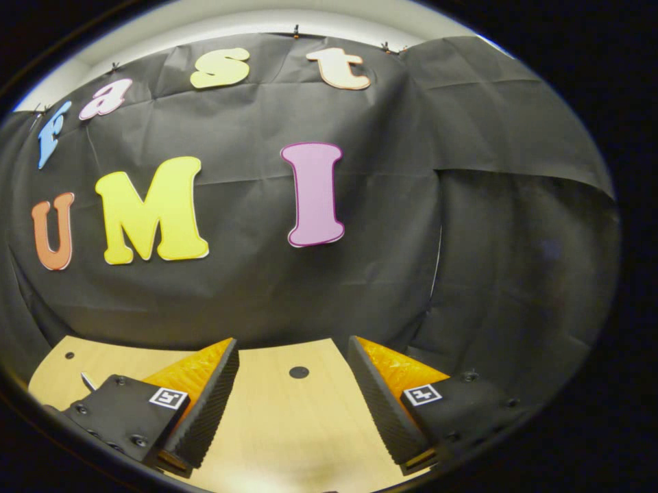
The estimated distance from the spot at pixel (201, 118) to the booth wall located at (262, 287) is 85 cm.
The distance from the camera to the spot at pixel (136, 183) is 58 cm.
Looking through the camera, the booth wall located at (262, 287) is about 82 cm away.
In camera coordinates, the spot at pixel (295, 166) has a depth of 78 cm.
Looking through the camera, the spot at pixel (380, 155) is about 92 cm away.
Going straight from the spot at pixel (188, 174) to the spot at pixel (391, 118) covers 99 cm.
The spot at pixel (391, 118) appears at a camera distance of 91 cm.
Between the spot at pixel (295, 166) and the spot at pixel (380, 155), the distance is 41 cm.
